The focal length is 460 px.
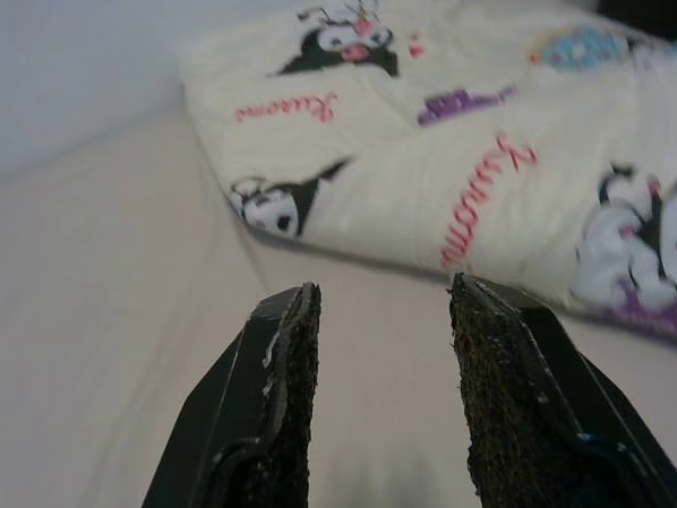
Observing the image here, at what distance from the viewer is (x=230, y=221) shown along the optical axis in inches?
22.64

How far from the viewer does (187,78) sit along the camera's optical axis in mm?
775

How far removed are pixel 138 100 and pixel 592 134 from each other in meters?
0.72

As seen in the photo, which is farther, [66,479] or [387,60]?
[387,60]

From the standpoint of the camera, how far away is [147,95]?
2.657 feet

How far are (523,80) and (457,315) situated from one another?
564 millimetres

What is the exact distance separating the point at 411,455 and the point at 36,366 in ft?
1.31

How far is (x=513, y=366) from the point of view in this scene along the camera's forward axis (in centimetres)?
7.2

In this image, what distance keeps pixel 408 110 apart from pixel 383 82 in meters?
0.09

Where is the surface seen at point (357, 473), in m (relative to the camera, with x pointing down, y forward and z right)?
(0.167, 0.353, 0.014)

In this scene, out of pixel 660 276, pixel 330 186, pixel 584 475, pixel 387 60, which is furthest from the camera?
pixel 387 60

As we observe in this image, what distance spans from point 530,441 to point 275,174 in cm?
51.4

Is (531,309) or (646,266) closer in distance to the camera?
(531,309)

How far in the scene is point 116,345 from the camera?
0.49 m

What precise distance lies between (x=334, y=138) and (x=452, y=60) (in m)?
0.22

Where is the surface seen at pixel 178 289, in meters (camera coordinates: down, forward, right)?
(0.039, 0.523, -0.180)

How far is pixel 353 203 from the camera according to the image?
447 mm

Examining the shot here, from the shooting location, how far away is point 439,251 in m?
0.42

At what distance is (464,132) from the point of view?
44.2 cm

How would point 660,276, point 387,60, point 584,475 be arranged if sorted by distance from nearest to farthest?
point 584,475 < point 660,276 < point 387,60

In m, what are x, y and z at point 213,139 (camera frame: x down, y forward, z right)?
(-0.160, 0.652, -0.176)

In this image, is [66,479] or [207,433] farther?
[66,479]

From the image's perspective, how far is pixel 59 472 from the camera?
1.337 ft
